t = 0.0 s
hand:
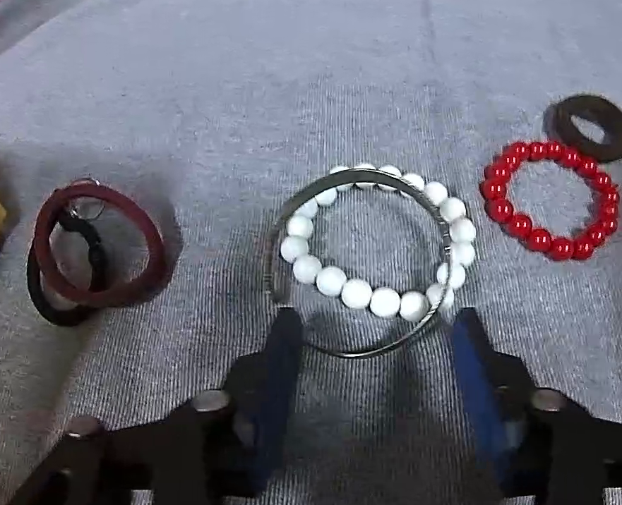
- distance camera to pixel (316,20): 0.246 meters
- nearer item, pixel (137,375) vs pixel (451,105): pixel (137,375)
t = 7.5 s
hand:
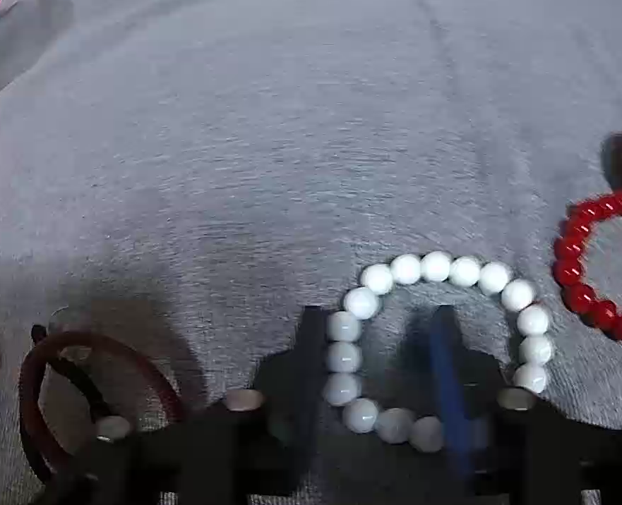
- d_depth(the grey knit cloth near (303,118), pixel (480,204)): 0.038 meters
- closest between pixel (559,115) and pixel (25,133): pixel (559,115)
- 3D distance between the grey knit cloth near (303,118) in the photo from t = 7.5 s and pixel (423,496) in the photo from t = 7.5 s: 0.151 meters
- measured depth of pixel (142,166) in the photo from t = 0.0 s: 0.180 meters
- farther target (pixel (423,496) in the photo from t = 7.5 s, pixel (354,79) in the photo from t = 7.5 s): pixel (354,79) in the photo from t = 7.5 s
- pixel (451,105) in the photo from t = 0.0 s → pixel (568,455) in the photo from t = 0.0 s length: 0.168 meters
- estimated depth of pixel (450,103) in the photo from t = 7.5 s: 0.178 meters
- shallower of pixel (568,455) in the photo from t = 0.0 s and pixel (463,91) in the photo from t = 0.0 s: pixel (568,455) in the photo from t = 0.0 s
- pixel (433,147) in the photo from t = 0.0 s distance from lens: 0.173 meters
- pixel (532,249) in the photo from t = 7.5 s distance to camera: 0.131 meters
